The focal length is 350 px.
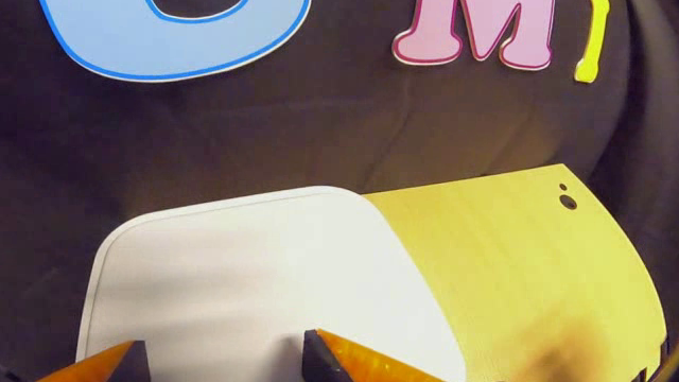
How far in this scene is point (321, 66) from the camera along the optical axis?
0.405 metres

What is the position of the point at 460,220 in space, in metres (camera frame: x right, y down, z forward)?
(0.264, 0.066, 0.694)

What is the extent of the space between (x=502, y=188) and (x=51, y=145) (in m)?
0.913

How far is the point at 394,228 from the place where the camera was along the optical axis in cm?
65.3

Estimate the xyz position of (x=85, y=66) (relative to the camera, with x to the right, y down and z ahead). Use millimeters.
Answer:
(-263, -164, 271)

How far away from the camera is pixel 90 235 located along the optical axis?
48.5 centimetres

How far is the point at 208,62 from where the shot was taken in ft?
1.106

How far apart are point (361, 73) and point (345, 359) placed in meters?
0.400

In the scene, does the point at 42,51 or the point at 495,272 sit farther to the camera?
the point at 495,272

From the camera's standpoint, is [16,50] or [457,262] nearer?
[16,50]

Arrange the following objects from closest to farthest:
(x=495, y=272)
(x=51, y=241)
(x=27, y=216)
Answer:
(x=27, y=216), (x=51, y=241), (x=495, y=272)

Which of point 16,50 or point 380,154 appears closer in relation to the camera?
point 16,50

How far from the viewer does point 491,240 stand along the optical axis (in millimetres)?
667

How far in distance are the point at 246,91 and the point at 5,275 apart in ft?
1.951

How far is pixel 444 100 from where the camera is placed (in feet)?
1.727

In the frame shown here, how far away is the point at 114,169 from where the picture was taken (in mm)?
403

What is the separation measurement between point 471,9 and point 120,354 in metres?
0.543

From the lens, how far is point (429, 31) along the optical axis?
0.404 metres

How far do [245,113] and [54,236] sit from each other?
42.5 centimetres

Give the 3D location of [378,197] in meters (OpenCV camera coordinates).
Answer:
(0.082, 0.016, 0.705)

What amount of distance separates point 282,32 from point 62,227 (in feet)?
1.651

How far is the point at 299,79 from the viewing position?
1.342ft

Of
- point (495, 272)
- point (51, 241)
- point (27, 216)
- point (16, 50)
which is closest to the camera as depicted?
point (16, 50)
